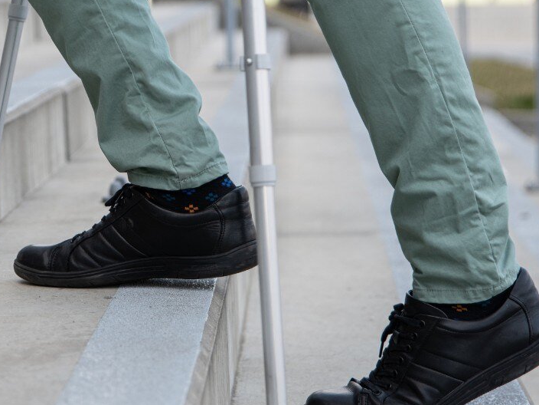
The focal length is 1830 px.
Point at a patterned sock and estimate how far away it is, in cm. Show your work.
Pixel: (191, 195)
Edge pixels: (152, 202), (236, 186)
Apparent size = √((236 − 152)² + (202 − 186)²) = 86 px
Actual size ≈ 9.9 cm
Distance = focal length × actual size / apparent size = 1830 × 9.9 / 86 = 210.7 cm
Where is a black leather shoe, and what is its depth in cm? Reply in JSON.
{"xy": [438, 365], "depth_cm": 207.7}
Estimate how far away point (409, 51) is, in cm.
196.2
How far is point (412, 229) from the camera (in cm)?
200.6
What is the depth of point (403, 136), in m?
1.986
